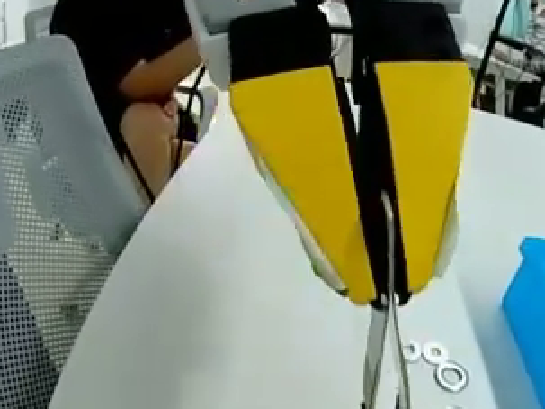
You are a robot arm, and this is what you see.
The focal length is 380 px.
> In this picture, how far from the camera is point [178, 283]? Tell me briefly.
Point [178, 283] sits about 0.229 m away.
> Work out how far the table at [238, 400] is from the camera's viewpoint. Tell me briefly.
The camera is 0.162 m from the table at [238, 400].
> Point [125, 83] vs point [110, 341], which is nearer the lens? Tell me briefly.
The nearer one is point [110, 341].
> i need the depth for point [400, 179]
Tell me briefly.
About 0.067 m.
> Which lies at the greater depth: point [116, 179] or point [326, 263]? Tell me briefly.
Point [116, 179] lies farther out.
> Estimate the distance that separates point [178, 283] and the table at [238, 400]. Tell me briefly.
Approximately 0.089 m.
